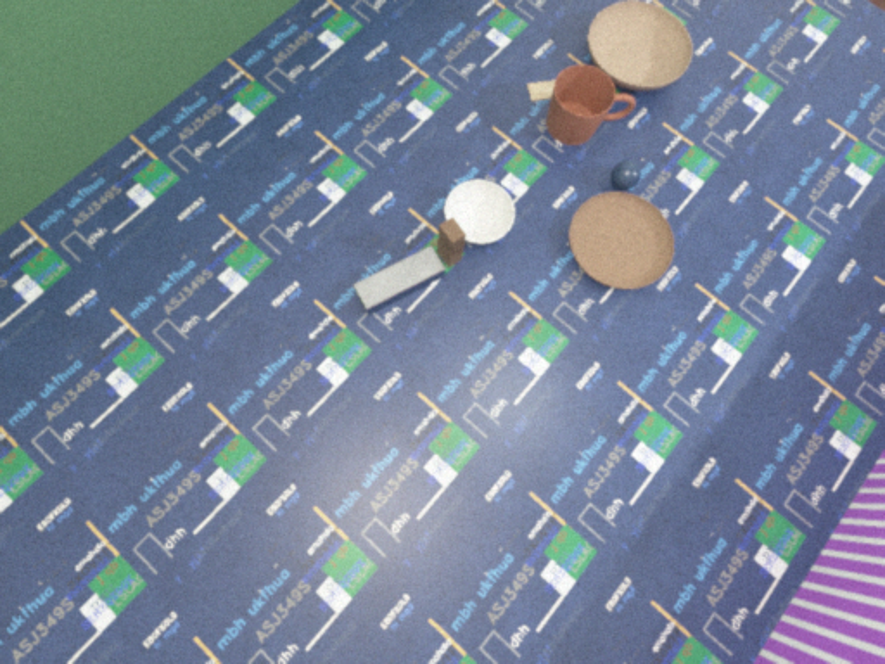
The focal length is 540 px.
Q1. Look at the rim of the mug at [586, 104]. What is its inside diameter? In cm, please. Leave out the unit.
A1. 9

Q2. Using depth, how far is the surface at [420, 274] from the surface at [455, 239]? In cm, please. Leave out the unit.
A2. 7

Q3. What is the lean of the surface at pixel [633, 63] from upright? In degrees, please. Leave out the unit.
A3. 90

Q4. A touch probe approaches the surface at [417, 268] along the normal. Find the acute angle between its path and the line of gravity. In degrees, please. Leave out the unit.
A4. 1

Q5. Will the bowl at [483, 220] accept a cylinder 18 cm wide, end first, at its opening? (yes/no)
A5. No

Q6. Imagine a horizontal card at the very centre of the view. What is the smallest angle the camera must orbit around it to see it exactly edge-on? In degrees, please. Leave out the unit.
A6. 74

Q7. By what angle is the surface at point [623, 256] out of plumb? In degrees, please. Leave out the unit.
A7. 90

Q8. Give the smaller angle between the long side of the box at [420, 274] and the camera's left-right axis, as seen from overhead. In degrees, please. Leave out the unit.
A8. 30

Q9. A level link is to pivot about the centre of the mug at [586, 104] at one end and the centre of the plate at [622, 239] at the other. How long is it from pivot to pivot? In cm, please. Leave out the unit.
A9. 21

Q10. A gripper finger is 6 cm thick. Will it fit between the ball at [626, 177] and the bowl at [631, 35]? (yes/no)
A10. Yes

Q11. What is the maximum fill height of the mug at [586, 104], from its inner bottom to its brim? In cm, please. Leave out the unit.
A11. 7

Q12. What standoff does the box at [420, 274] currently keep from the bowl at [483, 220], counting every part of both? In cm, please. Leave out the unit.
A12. 4

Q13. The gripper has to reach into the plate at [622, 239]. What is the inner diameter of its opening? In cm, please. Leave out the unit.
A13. 15

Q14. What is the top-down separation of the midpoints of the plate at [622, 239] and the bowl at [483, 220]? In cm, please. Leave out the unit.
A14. 21

